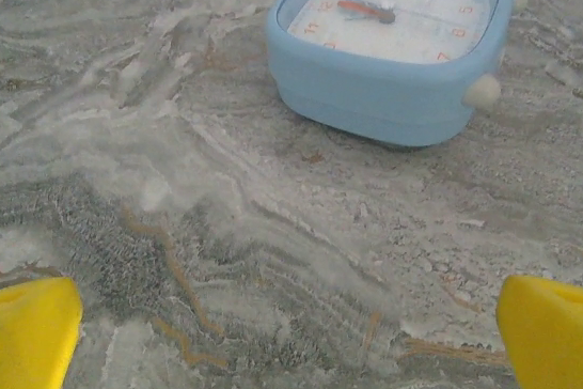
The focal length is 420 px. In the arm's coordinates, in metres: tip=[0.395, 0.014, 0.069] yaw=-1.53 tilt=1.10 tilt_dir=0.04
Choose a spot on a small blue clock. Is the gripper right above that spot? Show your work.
Small blue clock: at (387, 32)
Going straight down, the gripper lands at: (288, 352)
Error right in the image ~ 0.040 m
Error up in the image ~ 0.109 m
Image right, in the arm's axes = (cos(yaw), sin(yaw)) = (cos(-1.53), sin(-1.53)) = (0.041, -0.999)
Image up, in the arm's axes = (-sin(yaw), cos(yaw)) = (0.999, 0.041)
Move = error right * image right + error up * image up = 0.040 * (0.041, -0.999) + 0.109 * (0.999, 0.041) = (0.111, -0.035) m
Goal = tip + move = (0.395, 0.014) + (0.111, -0.035) = (0.506, -0.021) m
Distance to move = sqrt(0.111**2 + (-0.035)**2) = 0.116 m
Lined up (within 0.02 m)? 0.116 >= 0.02, so no
